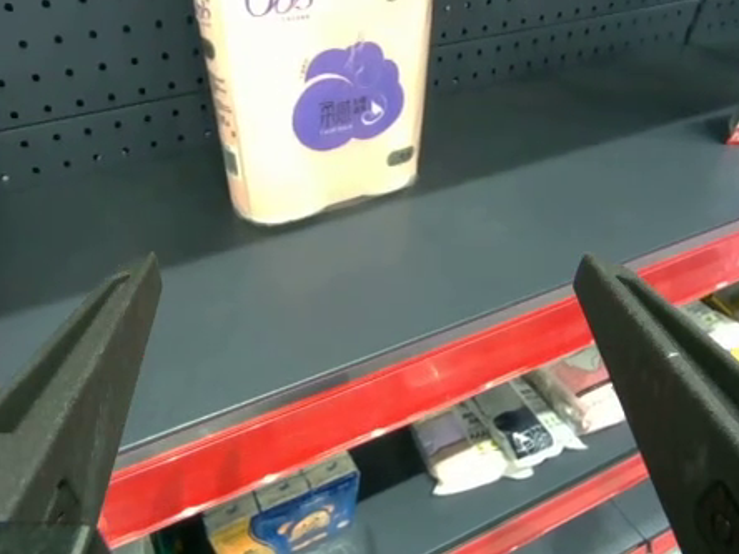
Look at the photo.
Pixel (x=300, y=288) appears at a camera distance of 36.5 cm.
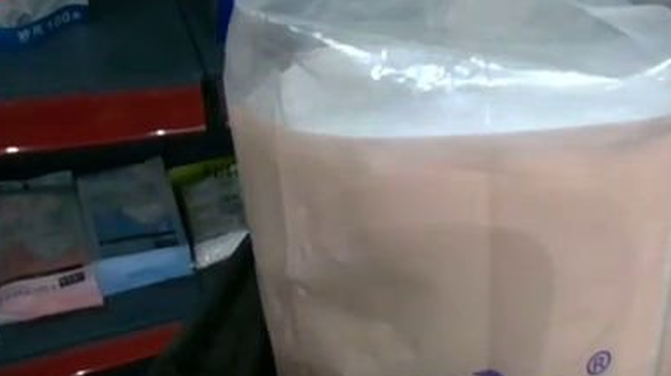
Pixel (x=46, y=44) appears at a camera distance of 48.8 cm.
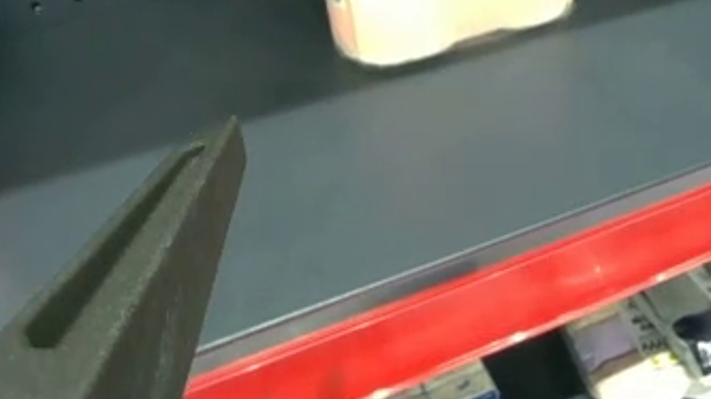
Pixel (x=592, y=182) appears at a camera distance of 32.4 cm.
